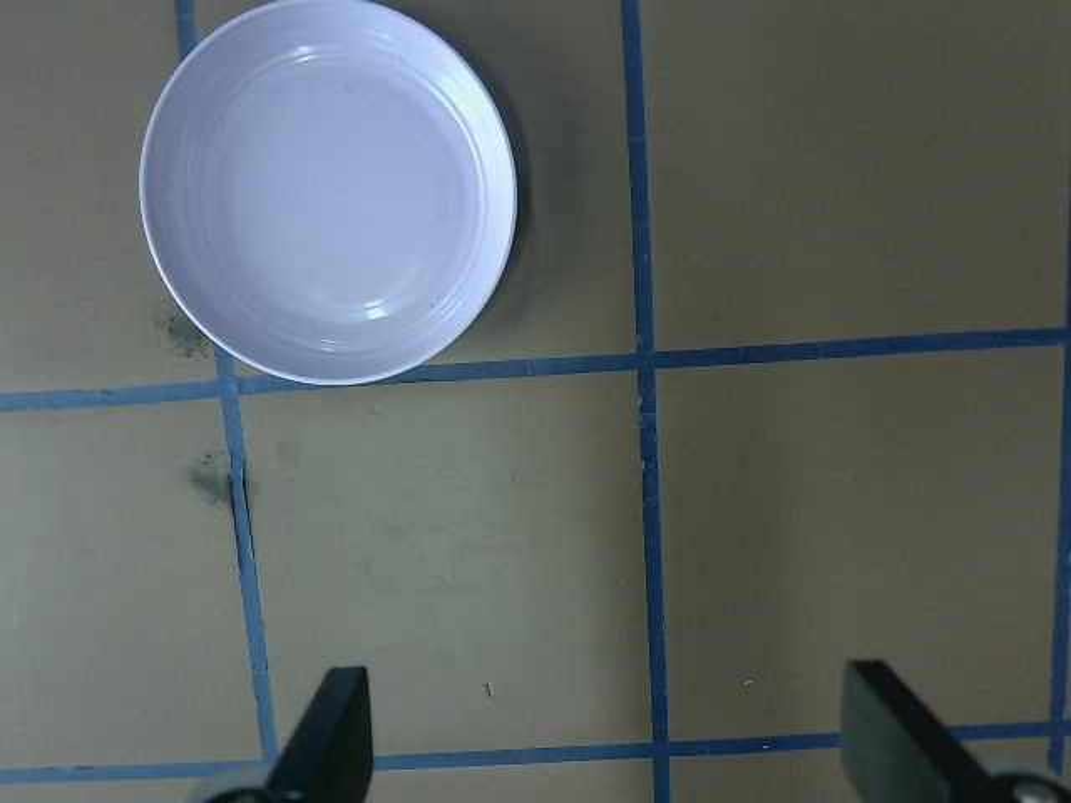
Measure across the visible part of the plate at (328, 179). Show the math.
Real size ≈ 19.7 cm
Edges: (141, 192), (516, 192)
Apparent size = 516 − 141 = 375 px
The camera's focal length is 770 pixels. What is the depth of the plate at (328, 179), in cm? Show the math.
Distance = focal length × real size / apparent size = 770 × 19.7 / 375 = 40.5 cm
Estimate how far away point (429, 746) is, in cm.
47.3
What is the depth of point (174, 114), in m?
0.403
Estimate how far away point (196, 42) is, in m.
0.420
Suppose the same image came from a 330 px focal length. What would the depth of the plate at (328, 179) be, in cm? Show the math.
Distance = focal length × real size / apparent size = 330 × 19.7 / 375 = 17.3 cm
